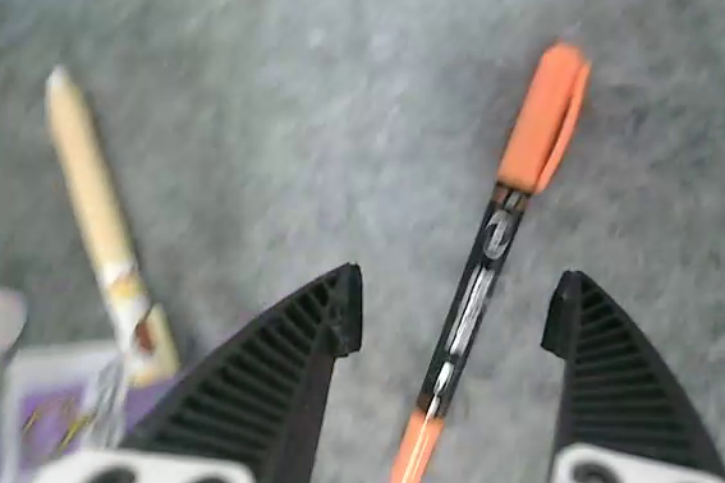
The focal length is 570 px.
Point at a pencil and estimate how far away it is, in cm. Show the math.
Position in the image: (100, 214)
Edge pixels: (55, 67), (156, 379)
Span in the image = sqrt((156 - 55)^2 + (379 - 67)^2) = 328 px
Actual span: about 11.7 cm
Depth = focal length * actual span / span in the image = 570 * 11.7 / 328 = 20.3 cm
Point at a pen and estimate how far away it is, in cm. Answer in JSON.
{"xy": [495, 253], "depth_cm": 18.1}
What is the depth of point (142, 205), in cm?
20.3
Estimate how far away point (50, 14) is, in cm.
21.0
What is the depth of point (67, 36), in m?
0.209
